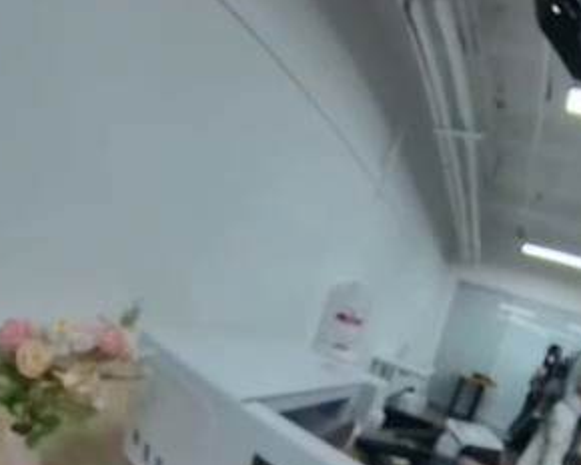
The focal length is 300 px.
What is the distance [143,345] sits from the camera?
0.45m

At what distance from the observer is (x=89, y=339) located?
0.28m

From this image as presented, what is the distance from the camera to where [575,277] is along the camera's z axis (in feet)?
12.61

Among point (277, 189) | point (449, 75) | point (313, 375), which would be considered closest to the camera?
point (313, 375)

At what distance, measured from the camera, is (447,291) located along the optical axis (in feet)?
16.41

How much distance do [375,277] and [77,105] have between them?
2396 millimetres

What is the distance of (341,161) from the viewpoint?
6.405 feet

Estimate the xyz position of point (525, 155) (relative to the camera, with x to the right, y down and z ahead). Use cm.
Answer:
(288.7, -117.5, 332.4)

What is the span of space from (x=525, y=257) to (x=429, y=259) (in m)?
2.27

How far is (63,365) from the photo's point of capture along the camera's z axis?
261mm

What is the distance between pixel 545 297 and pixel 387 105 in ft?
14.15

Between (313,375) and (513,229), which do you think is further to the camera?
(513,229)

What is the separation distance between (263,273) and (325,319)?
2.265ft

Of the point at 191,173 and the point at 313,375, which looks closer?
the point at 313,375

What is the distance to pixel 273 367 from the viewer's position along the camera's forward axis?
452mm

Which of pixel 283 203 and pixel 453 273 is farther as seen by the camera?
pixel 453 273

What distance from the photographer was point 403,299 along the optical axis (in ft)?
10.96

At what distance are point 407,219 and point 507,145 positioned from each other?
5.997ft

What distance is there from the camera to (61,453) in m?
0.37

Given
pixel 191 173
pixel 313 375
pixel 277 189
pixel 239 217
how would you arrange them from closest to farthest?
pixel 313 375, pixel 191 173, pixel 239 217, pixel 277 189

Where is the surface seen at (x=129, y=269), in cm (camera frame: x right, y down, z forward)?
(-55.2, 10.1, 99.1)

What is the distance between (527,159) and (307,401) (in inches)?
172.61

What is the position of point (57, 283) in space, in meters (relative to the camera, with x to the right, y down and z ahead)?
(-0.703, 0.107, 0.804)
